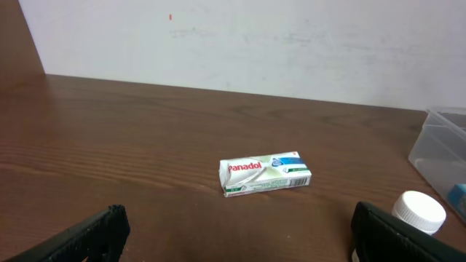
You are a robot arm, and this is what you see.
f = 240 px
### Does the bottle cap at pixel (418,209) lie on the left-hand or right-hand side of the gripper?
Should be right.

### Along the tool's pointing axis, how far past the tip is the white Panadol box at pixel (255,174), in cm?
Roughly 18.9 cm ahead of the tips.

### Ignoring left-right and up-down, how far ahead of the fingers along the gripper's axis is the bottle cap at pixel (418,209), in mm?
Something like 61 mm.

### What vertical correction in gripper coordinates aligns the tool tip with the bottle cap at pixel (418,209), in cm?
Move 5.8 cm down.

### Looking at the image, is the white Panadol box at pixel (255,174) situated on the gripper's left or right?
Right, I think.

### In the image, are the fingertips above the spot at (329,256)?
Yes.

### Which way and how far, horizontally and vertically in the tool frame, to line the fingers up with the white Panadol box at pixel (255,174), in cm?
Shift 2.7 cm right and 11.9 cm down.

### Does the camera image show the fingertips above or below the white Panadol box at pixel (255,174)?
The fingertips appear below the white Panadol box at pixel (255,174) in the camera image.

